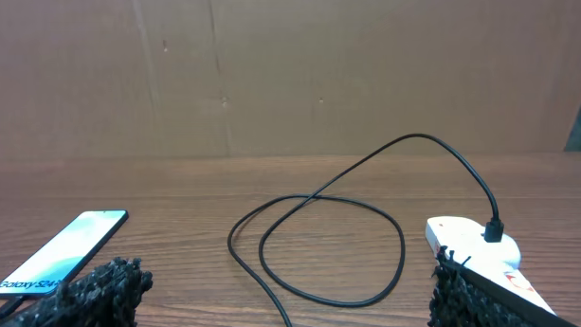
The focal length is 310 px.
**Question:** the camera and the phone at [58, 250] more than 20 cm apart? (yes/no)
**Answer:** yes

